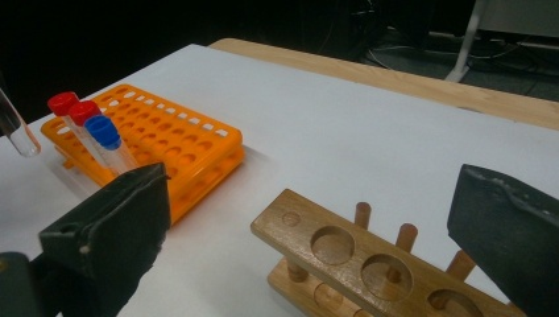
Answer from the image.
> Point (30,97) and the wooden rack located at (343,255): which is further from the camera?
Point (30,97)
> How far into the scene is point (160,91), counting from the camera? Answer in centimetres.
49 centimetres
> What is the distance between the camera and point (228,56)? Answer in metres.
0.56 metres
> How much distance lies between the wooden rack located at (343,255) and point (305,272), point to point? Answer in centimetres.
7 centimetres
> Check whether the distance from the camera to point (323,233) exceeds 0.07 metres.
Yes
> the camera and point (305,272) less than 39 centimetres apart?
Yes
